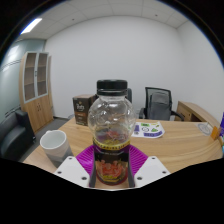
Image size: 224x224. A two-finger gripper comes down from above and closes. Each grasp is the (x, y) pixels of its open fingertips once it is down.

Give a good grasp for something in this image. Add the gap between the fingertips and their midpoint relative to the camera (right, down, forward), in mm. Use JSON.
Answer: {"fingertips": [[154, 125], [164, 127]], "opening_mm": 61, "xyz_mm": [254, 81, 423]}

